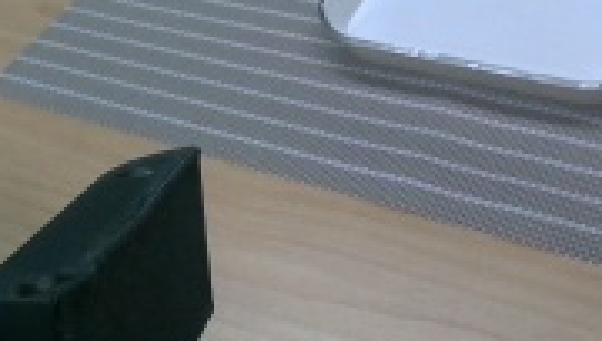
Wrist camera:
Q1. depth from camera for point [600, 302]
A1. Point [600, 302] has a depth from the camera of 22.8 cm.

Q2. In the actual world, point [513, 225] is how far from point [600, 302]?
A2. Measured in 3D, the distance from point [513, 225] to point [600, 302] is 4.1 cm.

Q3. Camera distance of point [429, 172]?
A3. The estimated depth of point [429, 172] from the camera is 27.8 cm.

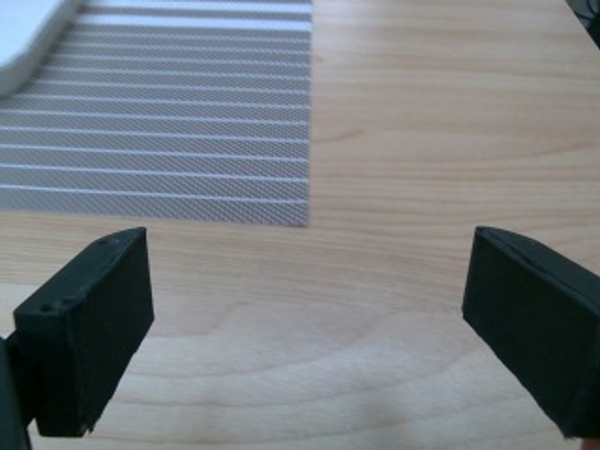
Q4. depth from camera for point [254, 413]
A4. Point [254, 413] has a depth from the camera of 12.9 cm.

Q5. In the actual world, point [366, 387] is how far from point [394, 92]?
A5. Measured in 3D, the distance from point [366, 387] to point [394, 92] is 15.7 cm.

Q6. Camera distance of point [589, 139]?
A6. The estimated depth of point [589, 139] from the camera is 21.1 cm.

